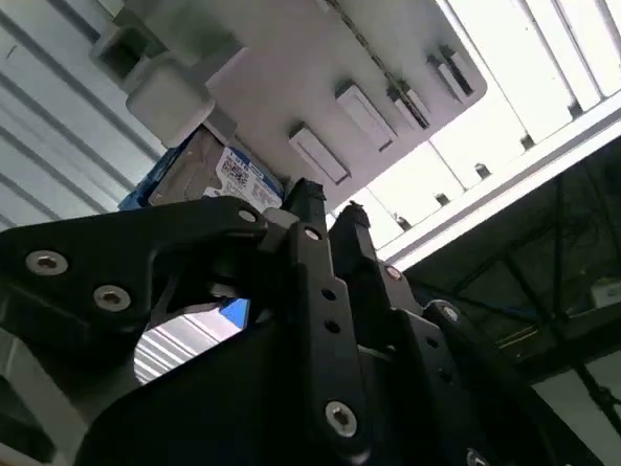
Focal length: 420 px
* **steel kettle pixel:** No steel kettle in this image.
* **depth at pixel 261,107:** 32 cm.
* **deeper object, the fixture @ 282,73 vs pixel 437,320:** The fixture @ 282,73.
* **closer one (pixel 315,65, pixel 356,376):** Pixel 356,376.
